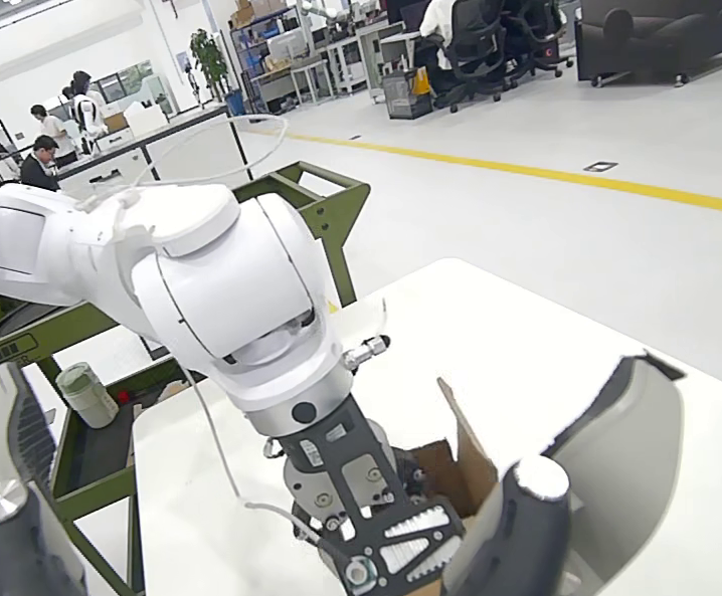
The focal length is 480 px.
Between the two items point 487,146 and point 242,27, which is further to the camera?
point 242,27

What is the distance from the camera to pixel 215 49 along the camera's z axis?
20.886 ft

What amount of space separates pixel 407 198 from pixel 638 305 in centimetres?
167.2

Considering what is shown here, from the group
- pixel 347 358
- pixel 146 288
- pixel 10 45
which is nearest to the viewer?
pixel 146 288

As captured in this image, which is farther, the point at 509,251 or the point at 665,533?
the point at 509,251

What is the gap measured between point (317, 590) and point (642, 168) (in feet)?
9.059

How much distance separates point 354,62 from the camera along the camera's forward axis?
611.3cm

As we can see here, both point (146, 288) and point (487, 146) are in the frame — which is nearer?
point (146, 288)

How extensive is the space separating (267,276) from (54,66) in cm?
722.2

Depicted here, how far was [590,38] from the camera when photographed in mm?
3838

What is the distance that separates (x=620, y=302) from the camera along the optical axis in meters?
1.755

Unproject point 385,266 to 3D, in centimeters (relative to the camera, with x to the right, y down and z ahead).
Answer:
(8.7, -14.2, 239.8)

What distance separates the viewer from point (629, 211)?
227.2 centimetres

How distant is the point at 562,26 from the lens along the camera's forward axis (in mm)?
4535

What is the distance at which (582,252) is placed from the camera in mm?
2081

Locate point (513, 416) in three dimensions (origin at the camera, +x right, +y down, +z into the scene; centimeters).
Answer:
(15.6, 12.7, 53.1)

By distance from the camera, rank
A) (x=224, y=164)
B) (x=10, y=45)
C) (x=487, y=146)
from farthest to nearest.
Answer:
1. (x=10, y=45)
2. (x=487, y=146)
3. (x=224, y=164)

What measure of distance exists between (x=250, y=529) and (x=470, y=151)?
3.404 metres

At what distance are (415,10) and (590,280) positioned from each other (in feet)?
11.634

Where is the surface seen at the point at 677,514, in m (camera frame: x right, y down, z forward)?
(0.251, 0.173, 0.403)

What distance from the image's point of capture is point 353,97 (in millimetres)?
6215

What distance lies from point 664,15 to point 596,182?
1714mm

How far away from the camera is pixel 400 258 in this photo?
2.433 meters
